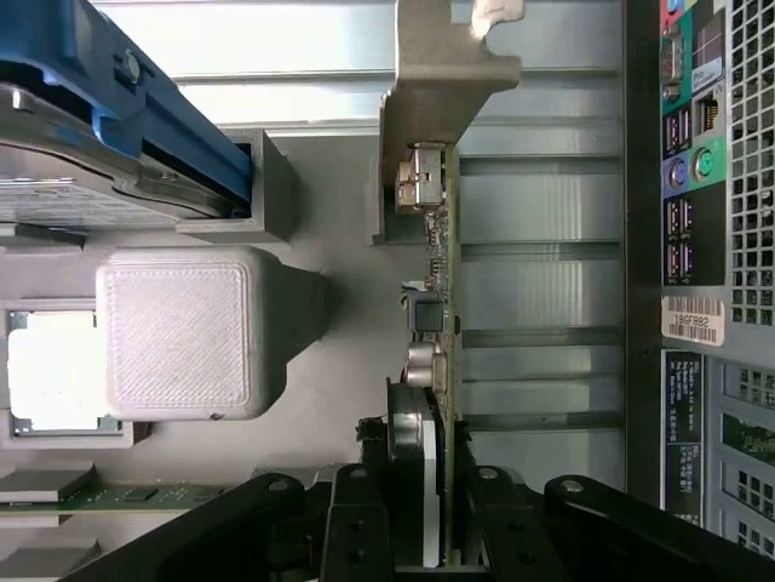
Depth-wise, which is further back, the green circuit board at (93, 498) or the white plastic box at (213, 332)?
the green circuit board
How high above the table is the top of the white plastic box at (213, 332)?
roughly 144 millimeters
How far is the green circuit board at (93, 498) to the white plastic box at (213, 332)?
roughly 177 millimeters
